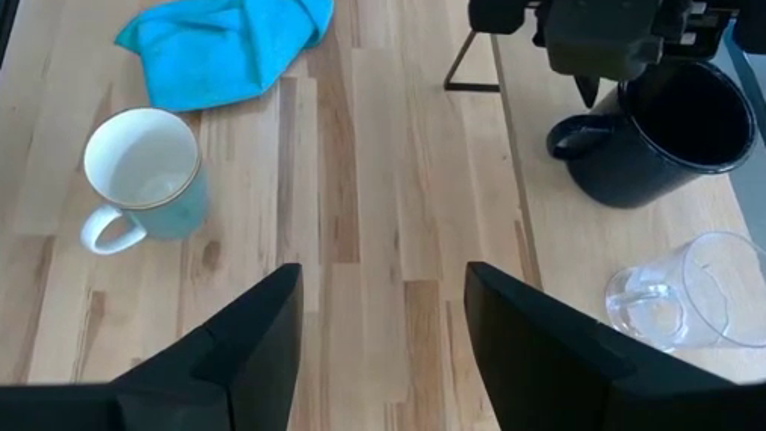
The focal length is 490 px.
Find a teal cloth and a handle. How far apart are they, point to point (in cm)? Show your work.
Teal cloth: at (218, 41), depth ≈ 58.4 cm
Handle: at (577, 135), depth ≈ 36.3 cm
Difference across the image ≈ 35.4 cm
Depth difference = 58.4 - 36.3 = 22.1 cm
Straight-line distance = √(difference across the image² + depth difference²) = √(35.4² + 22.1²) = 41.7 cm
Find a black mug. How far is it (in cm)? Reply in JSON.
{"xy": [668, 132], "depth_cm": 39.3}
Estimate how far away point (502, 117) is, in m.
0.620
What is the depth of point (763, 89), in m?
1.871
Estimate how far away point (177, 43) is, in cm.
58.1
